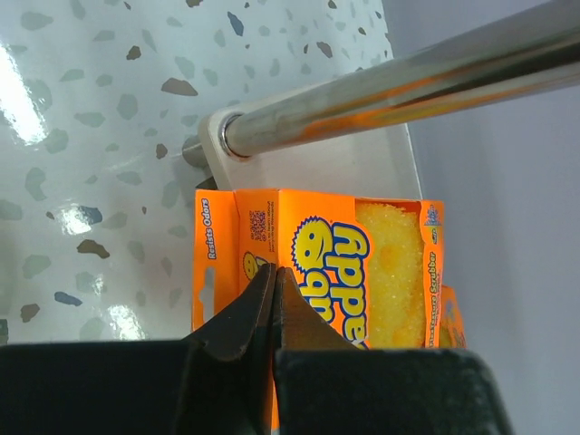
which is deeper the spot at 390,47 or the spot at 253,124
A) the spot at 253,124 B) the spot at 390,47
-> B) the spot at 390,47
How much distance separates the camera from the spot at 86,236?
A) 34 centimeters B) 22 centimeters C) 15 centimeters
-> B) 22 centimeters
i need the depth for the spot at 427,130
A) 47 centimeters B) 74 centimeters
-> A) 47 centimeters
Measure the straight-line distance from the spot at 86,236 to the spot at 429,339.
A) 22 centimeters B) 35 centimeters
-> A) 22 centimeters
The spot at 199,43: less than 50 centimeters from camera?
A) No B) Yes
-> B) Yes
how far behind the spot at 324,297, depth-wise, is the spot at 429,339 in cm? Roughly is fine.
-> 5 centimeters
